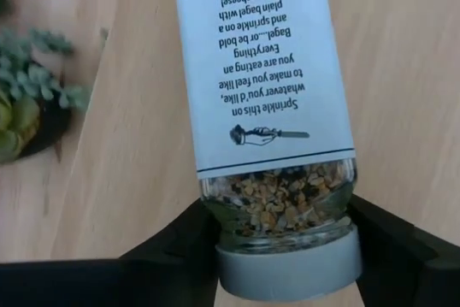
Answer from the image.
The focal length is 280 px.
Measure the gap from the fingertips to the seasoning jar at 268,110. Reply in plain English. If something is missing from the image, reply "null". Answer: 4.7 cm.
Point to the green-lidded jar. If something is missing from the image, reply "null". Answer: null
